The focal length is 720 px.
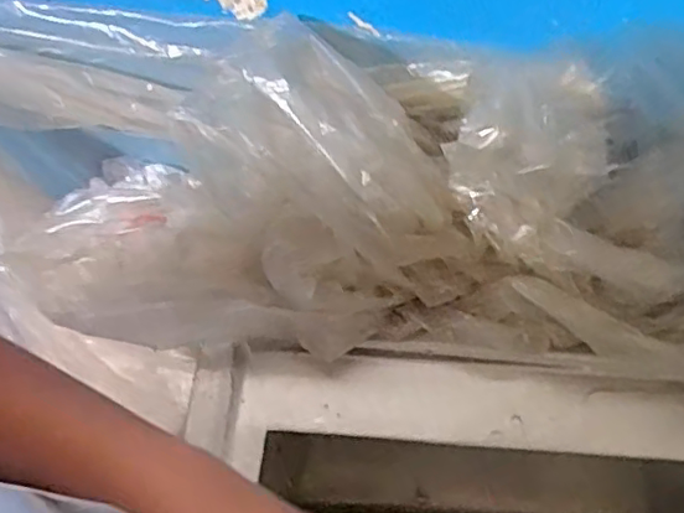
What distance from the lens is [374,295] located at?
0.54 meters

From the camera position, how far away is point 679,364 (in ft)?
1.78

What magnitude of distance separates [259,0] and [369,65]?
0.326 feet

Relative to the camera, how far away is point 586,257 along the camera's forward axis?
1.754 ft

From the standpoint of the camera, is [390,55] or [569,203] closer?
[569,203]

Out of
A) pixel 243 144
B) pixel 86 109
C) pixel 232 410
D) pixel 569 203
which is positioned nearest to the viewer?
pixel 243 144

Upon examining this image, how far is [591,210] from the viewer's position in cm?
51.3

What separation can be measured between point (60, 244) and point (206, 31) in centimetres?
21.7

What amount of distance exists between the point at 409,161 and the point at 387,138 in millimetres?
27

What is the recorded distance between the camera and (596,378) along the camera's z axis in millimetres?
566

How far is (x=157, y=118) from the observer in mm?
642

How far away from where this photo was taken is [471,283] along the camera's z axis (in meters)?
0.57

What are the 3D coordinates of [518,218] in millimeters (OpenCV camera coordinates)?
(130, -28, 520)

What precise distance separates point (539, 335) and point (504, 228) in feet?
0.29

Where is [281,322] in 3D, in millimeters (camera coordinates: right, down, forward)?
(-45, 50, 547)

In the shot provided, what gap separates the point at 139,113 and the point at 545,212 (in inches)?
14.15

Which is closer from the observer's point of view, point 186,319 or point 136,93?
point 186,319

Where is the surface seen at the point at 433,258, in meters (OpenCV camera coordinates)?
(0.071, 0.001, 0.549)

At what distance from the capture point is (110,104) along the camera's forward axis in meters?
0.64

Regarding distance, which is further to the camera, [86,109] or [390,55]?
[86,109]

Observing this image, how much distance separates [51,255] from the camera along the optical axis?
62.0cm

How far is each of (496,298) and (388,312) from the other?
8.3 cm

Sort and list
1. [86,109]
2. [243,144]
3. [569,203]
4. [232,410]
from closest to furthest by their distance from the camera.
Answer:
[243,144], [569,203], [232,410], [86,109]
